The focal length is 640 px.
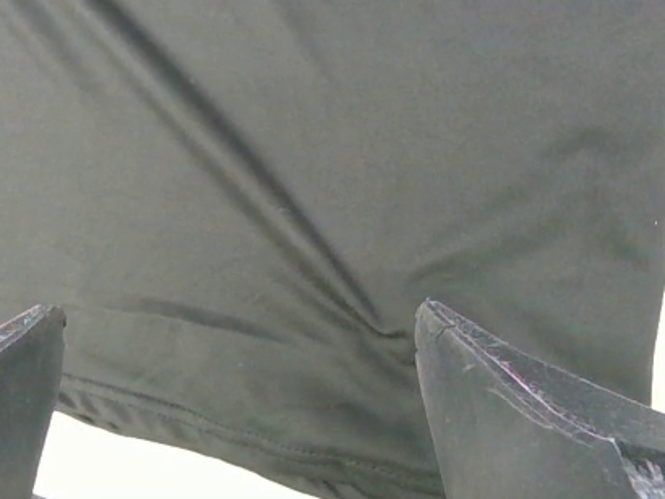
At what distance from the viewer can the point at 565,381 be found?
0.099m

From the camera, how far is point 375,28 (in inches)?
10.30

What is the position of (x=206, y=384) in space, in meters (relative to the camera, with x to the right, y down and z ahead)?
(-0.056, 0.060, 0.281)

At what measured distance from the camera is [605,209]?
240 mm

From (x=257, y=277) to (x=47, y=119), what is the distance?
0.137 m

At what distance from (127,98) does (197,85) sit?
0.037 m

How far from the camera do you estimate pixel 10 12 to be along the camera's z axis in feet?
1.008

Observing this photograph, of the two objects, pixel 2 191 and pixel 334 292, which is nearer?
pixel 334 292

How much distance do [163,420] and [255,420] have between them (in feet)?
0.150

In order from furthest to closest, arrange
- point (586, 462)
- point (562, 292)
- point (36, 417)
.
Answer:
point (562, 292) > point (36, 417) > point (586, 462)

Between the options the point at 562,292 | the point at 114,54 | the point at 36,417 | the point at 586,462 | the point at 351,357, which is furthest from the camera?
the point at 114,54

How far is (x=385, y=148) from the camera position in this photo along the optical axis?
10.28 inches

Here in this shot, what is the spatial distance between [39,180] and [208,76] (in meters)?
0.104

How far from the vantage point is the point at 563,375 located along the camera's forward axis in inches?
3.93

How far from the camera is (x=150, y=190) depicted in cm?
28.9

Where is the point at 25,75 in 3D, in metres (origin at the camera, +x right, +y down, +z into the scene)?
(-0.157, -0.089, 0.307)

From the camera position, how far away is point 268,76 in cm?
27.3

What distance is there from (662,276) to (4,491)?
0.712ft

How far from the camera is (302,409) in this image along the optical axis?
0.269 meters

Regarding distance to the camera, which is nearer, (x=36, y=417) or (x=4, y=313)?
(x=36, y=417)

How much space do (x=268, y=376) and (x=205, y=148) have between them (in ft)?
0.343

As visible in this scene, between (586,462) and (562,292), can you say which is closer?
(586,462)

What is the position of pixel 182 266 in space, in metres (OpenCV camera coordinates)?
(-0.068, 0.008, 0.284)
